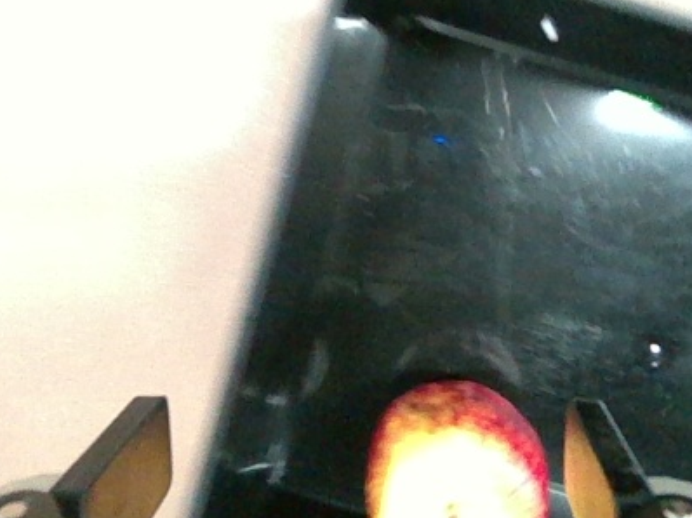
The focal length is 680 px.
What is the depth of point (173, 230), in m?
0.30
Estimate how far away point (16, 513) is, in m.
0.10
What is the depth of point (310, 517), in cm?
30.1
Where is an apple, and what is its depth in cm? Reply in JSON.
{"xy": [458, 464], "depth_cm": 23.9}
